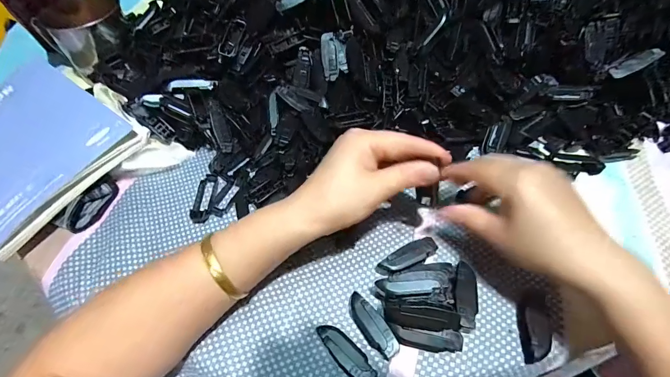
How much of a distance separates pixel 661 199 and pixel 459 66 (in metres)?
0.236

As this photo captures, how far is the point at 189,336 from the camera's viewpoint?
10.39 inches

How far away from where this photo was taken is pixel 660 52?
0.346 metres

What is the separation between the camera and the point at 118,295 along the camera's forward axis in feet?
0.791

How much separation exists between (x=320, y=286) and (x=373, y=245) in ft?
0.201

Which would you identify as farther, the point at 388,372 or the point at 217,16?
the point at 217,16

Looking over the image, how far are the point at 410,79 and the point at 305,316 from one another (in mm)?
258

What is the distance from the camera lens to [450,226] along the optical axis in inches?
13.12

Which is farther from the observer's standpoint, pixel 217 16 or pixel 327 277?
pixel 217 16

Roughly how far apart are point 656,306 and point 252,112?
0.365 m

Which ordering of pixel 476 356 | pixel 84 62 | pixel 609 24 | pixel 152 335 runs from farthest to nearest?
pixel 84 62
pixel 609 24
pixel 476 356
pixel 152 335

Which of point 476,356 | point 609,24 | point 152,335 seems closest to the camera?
point 152,335

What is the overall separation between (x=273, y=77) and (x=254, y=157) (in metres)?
0.091

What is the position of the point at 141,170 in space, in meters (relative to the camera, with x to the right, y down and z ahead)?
(-0.213, -0.020, 0.385)

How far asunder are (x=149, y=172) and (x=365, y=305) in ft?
0.915

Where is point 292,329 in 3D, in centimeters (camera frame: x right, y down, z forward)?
(-3.4, 11.5, 28.5)

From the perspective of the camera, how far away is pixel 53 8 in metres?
0.458

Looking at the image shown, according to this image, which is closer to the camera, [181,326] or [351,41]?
[181,326]

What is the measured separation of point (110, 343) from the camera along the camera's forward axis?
0.229 meters

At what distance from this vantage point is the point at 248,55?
382mm

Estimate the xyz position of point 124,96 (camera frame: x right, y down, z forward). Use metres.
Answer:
(-0.252, -0.110, 0.419)

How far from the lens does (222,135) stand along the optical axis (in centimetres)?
37.4

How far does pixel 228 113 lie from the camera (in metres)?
0.378
